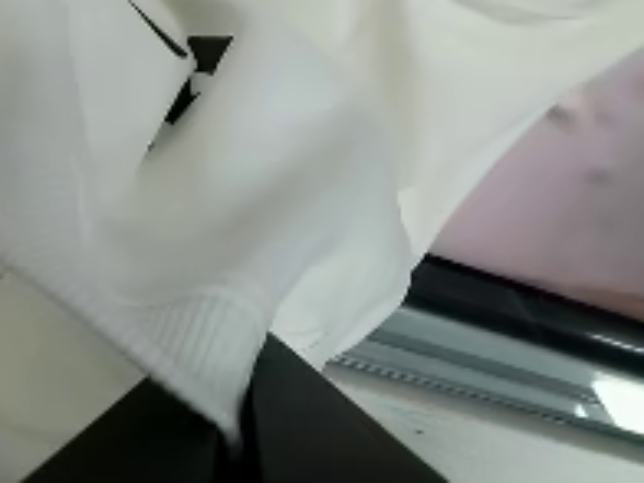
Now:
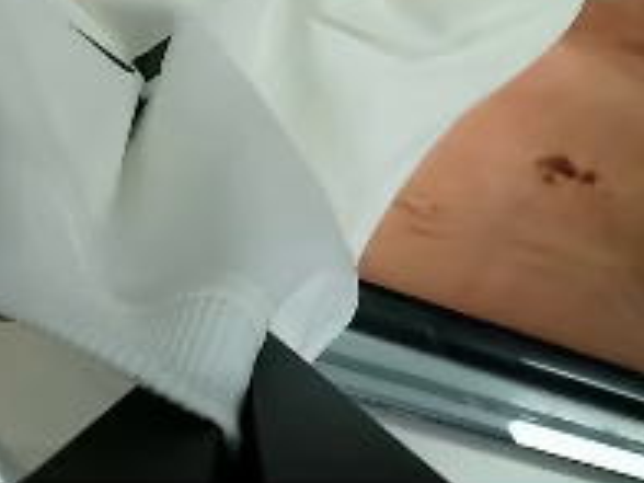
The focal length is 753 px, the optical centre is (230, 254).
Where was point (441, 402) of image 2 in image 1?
[532, 395]
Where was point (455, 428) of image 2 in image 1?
[546, 423]
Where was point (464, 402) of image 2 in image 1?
[558, 395]
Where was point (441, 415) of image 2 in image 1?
[532, 409]
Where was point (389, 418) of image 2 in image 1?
[472, 413]
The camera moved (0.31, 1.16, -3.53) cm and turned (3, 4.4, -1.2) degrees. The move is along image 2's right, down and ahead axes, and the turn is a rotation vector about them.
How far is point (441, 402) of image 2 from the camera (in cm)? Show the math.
Match in image 1: (532, 395)
Lens distortion: small
Corrected for the turn = (532, 395) rotated by (-3, -4.4, 1.2) degrees = (466, 437)
Disparity in y = 437 − 402 = 35 px
Pixels from centre = 437 − 254 = 183 px
Depth = (focal length × move down − pixels from centre × move ahead) ÷ disparity = (753 × 1.16 − 183 × (-3.53)) ÷ 35 = (873.48 − (-645.99)) ÷ 35 = 1519.47 ÷ 35 = 43.4 cm
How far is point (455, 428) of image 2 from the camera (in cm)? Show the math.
Match in image 1: (546, 423)
Lens distortion: small
Corrected for the turn = (546, 423) rotated by (-3, -4.4, 1.2) degrees = (480, 465)
Disparity in y = 465 − 428 = 37 px
Pixels from centre = 465 − 254 = 211 px
Depth = (focal length × move down − pixels from centre × move ahead) ÷ disparity = (753 × 1.16 − 211 × (-3.53)) ÷ 37 = (873.48 − (-744.83)) ÷ 37 = 1618.31 ÷ 37 = 43.7 cm
